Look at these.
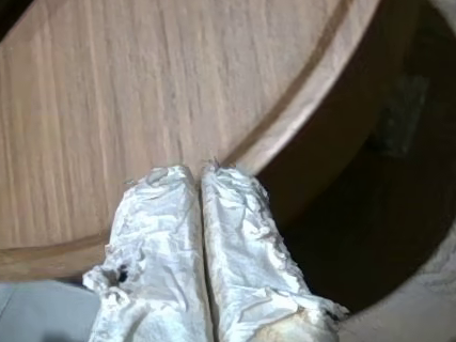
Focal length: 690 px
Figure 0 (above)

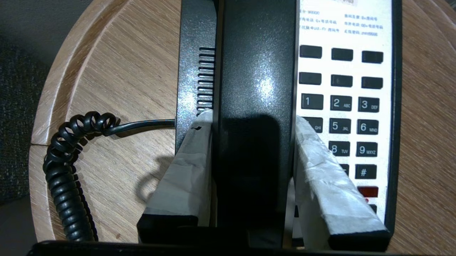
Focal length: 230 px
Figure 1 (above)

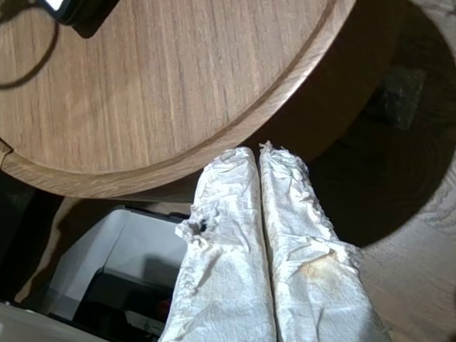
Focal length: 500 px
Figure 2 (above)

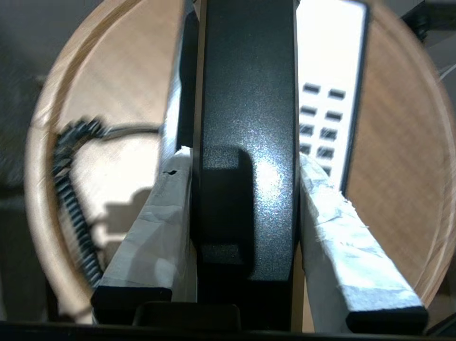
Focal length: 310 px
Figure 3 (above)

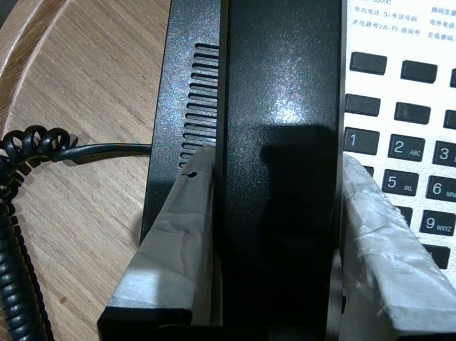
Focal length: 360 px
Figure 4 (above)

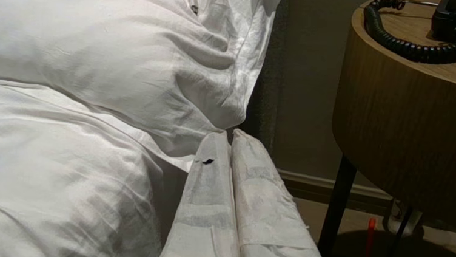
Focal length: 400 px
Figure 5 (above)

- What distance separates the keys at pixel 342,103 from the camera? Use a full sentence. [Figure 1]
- From where the picture was taken, the keys at pixel 342,103 are about 0.152 m away.
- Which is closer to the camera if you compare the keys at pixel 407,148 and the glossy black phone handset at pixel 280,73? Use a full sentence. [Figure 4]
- Of the keys at pixel 407,148 and the glossy black phone handset at pixel 280,73, nearest the camera position is the glossy black phone handset.
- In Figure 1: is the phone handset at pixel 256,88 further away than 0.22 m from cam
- no
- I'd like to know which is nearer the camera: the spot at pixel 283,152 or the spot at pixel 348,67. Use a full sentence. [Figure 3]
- Between the spot at pixel 283,152 and the spot at pixel 348,67, the one that comes first in depth is the spot at pixel 283,152.
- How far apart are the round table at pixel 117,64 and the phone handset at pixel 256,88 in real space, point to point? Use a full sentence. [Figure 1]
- The round table at pixel 117,64 and the phone handset at pixel 256,88 are 0.130 m apart.
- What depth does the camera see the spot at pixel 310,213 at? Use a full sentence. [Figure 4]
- The depth at the spot at pixel 310,213 is 0.088 m.
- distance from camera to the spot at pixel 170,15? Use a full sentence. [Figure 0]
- The camera sees the spot at pixel 170,15 at a depth of 0.338 m.
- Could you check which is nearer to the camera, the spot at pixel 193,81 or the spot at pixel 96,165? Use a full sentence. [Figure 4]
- Out of the spot at pixel 193,81 and the spot at pixel 96,165, closest to the camera is the spot at pixel 193,81.
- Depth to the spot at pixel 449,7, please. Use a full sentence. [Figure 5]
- Looking through the camera, the spot at pixel 449,7 is about 0.483 m away.
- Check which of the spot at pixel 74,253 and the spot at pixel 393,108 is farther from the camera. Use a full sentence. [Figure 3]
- Between the spot at pixel 393,108 and the spot at pixel 74,253, the one that lies farther from the camera is the spot at pixel 393,108.
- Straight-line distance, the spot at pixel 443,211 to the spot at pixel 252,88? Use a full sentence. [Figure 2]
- The Euclidean distance from the spot at pixel 443,211 to the spot at pixel 252,88 measures 0.617 m.
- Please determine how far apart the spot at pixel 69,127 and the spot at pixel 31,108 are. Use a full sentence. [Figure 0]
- The estimated distance from the spot at pixel 31,108 to the spot at pixel 69,127 is 0.026 m.
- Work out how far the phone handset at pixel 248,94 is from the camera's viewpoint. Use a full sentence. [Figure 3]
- Relative to the camera, the phone handset at pixel 248,94 sits at a depth of 0.111 m.
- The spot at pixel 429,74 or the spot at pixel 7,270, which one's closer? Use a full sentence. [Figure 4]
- Comparing how far the spot at pixel 7,270 and the spot at pixel 429,74 are from the camera, the nearer is the spot at pixel 429,74.
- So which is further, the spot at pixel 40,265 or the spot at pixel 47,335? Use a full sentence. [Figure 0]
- Comparing how far the spot at pixel 40,265 and the spot at pixel 47,335 are from the camera, the farther is the spot at pixel 47,335.
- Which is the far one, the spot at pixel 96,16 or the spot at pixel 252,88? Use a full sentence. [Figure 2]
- Between the spot at pixel 96,16 and the spot at pixel 252,88, the more distant from the lens is the spot at pixel 96,16.
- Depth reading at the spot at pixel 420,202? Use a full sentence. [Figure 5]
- Along the camera's viewing axis, the spot at pixel 420,202 is 0.460 m out.
